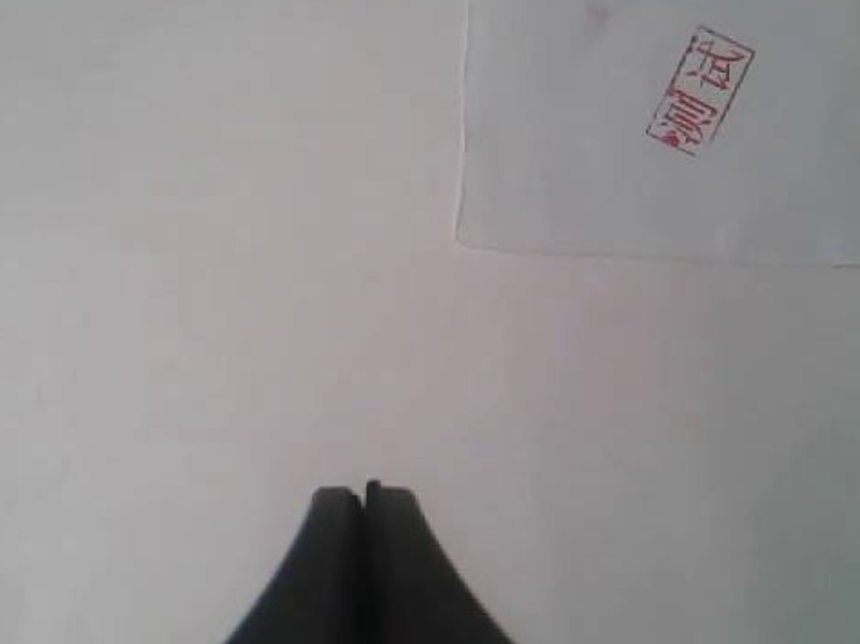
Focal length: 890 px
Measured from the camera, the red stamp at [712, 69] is 11 inches away.
